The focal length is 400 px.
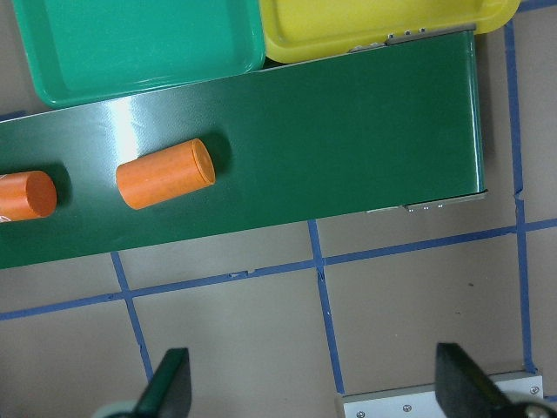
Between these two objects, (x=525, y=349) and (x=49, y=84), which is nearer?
(x=49, y=84)

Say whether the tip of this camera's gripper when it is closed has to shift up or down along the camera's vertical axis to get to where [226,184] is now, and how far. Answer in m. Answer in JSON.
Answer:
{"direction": "up", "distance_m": 0.084}

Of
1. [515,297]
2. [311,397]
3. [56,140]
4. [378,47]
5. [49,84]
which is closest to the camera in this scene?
[378,47]

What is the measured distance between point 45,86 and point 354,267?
1.324 ft

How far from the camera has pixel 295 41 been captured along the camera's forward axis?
0.43 metres

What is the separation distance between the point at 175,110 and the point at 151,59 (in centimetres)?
9.3

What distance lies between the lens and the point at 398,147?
386 millimetres

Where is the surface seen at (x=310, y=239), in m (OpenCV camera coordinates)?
(0.037, 0.036, 0.485)

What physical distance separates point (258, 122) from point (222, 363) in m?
0.33

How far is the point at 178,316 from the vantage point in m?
0.52

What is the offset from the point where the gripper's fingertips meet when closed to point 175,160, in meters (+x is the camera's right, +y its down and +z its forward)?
(-0.108, -0.103, 0.212)

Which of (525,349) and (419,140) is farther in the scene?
(525,349)

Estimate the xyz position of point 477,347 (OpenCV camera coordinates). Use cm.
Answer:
(25.0, 17.4, 51.0)

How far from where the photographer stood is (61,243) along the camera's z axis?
422 millimetres

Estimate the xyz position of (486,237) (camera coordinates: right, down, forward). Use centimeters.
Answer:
(24.4, 3.2, 47.5)

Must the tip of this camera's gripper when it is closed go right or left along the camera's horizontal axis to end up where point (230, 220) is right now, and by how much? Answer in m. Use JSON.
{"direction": "left", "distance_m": 0.062}

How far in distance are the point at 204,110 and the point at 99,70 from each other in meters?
0.15

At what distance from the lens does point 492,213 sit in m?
0.47

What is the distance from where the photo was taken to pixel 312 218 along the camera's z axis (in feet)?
1.32

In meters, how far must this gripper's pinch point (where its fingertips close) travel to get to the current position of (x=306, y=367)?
0.40

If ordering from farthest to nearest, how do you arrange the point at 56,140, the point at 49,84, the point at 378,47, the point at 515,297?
the point at 515,297 → the point at 49,84 → the point at 56,140 → the point at 378,47

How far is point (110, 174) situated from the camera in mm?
406

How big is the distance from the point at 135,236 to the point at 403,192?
0.27 meters

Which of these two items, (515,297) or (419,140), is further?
(515,297)

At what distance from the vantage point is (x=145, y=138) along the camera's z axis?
397 millimetres

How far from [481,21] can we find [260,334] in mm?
429

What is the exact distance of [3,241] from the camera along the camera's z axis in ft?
1.39
